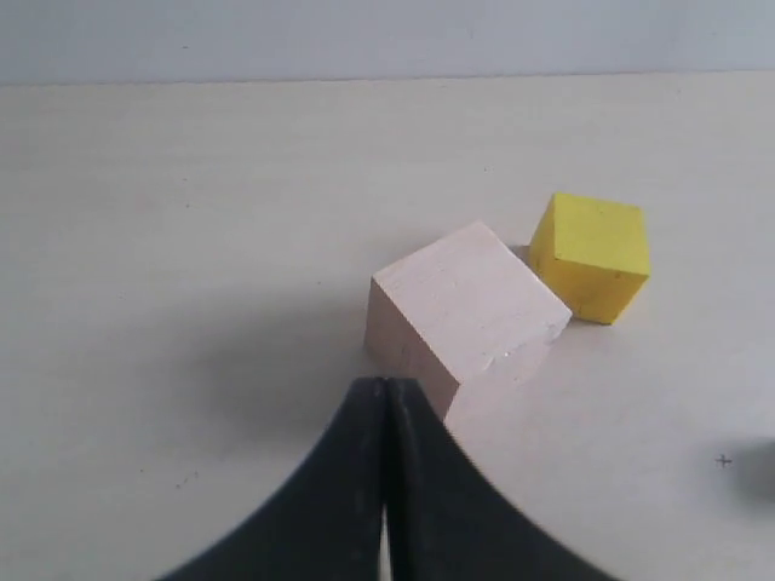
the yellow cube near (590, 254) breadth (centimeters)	8.6
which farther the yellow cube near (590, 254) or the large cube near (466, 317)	yellow cube
